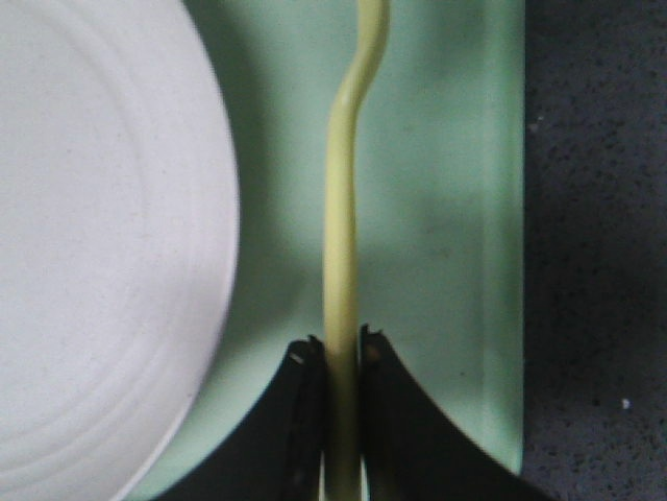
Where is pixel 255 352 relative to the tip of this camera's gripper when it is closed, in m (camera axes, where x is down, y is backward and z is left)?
(0.005, -0.050, 0.027)

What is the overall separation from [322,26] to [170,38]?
0.154 ft

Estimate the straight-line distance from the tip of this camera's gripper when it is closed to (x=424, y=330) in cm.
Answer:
5.1

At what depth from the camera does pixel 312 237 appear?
162 mm

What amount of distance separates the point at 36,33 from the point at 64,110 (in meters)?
0.025

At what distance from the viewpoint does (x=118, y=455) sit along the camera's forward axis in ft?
0.506

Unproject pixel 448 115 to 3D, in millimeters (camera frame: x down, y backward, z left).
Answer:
(-37, -156, -36)

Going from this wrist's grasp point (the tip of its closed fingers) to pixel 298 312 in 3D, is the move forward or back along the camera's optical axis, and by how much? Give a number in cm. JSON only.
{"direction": "forward", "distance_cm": 4.7}

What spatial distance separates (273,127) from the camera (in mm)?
161

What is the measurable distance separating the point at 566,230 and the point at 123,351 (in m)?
0.144

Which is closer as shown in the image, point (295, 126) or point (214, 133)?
point (214, 133)

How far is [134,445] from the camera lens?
15.2 centimetres

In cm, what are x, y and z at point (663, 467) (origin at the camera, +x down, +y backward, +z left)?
(7.1, -16.0, -10.3)

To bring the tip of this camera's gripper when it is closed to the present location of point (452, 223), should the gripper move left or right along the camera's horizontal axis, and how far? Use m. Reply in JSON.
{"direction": "right", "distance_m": 0.035}

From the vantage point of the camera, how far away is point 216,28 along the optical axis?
16.1 centimetres

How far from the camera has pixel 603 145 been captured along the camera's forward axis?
0.512 feet

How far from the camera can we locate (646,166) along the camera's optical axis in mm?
155

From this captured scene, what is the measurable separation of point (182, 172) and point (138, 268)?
35mm

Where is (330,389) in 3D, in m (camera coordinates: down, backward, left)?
(0.030, -0.103, 0.000)

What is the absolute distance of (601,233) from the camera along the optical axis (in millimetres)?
157

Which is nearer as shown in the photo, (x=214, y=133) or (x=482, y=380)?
(x=214, y=133)

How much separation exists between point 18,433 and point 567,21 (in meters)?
0.218

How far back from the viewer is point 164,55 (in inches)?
5.60

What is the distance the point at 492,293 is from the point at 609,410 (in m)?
0.052
